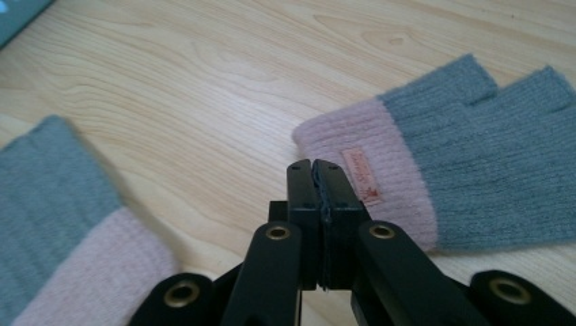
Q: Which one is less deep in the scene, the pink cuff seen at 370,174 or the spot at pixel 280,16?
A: The pink cuff seen at 370,174 is in front.
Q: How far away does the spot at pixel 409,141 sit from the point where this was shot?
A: It's 15.7 centimeters away.
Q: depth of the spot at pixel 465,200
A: 14.4 centimeters.
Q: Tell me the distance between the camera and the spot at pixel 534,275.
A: Roughly 13.8 centimeters.
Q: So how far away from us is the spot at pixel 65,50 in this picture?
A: About 23.4 centimeters from the camera.
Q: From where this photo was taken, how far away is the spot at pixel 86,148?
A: Roughly 19.4 centimeters from the viewpoint.
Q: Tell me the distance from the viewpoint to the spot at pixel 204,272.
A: Close to 15.5 centimeters.
